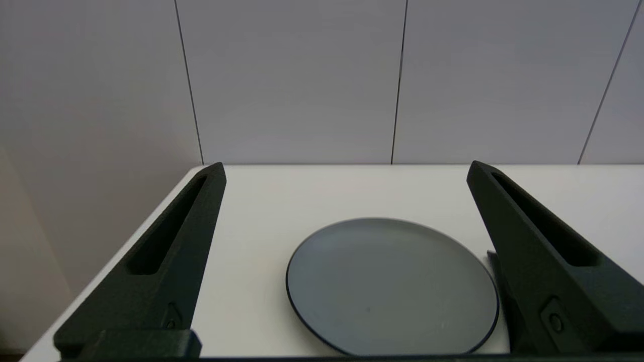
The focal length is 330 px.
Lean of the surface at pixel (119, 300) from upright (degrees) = 87
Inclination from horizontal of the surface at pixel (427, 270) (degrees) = 7
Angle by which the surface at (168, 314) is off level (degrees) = 90
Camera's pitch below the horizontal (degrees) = 26
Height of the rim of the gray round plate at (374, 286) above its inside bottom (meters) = 0.017
